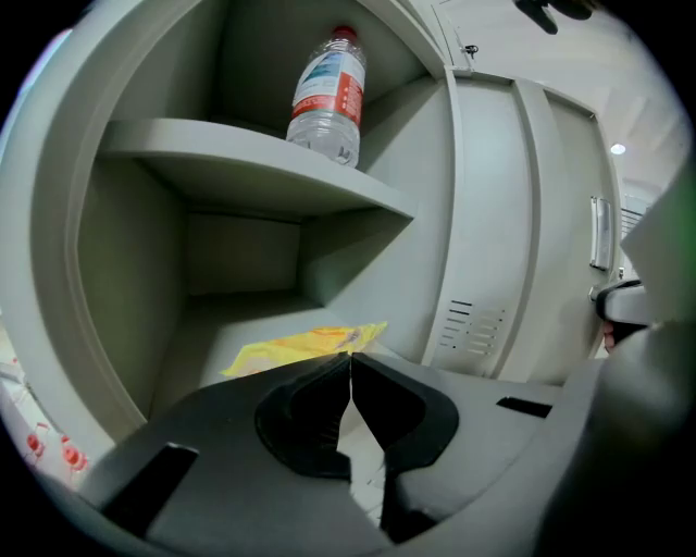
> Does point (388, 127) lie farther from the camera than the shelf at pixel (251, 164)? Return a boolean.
True
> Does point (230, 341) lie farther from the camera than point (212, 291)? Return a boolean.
False
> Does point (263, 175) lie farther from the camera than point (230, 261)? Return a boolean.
False
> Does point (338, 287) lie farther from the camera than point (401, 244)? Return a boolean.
True
